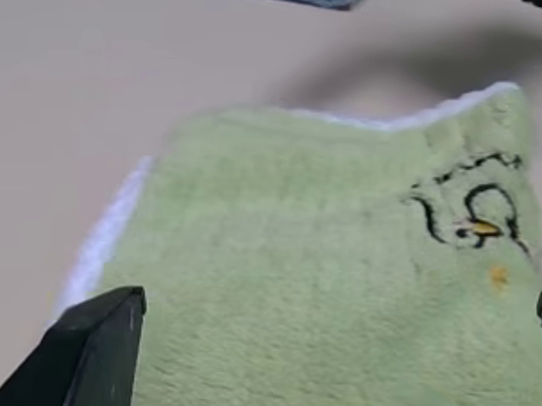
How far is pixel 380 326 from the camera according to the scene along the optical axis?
0.184 metres

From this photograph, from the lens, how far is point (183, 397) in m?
0.169

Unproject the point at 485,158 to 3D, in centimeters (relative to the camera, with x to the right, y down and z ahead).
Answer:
(6.9, -1.4, 22.8)

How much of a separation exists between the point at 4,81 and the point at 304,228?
218 millimetres

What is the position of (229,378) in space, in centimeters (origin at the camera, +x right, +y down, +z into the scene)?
(-1.0, 4.3, 17.2)

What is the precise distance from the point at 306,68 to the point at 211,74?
5.3 cm

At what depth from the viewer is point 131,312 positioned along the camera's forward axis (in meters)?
0.116

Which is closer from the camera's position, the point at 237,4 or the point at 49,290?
the point at 49,290

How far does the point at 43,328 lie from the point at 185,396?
0.079m

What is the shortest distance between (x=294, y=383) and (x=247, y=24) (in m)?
0.306

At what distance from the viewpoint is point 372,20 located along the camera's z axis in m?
0.454

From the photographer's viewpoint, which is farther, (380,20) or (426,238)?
(380,20)

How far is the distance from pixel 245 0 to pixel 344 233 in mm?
293

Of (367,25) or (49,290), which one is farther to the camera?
(367,25)

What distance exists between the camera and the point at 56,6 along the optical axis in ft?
1.442

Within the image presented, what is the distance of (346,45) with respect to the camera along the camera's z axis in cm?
42.0

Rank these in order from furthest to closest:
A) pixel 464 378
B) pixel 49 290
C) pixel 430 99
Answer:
1. pixel 430 99
2. pixel 49 290
3. pixel 464 378

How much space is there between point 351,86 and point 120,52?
12.8 centimetres

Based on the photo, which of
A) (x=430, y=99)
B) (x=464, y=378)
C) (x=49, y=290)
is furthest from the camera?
(x=430, y=99)

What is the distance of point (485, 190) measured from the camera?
0.711 feet

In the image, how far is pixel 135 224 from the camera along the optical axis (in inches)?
8.16

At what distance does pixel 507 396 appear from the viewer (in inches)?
6.79

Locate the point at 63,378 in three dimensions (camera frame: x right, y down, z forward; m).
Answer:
(-0.026, 0.022, 0.088)
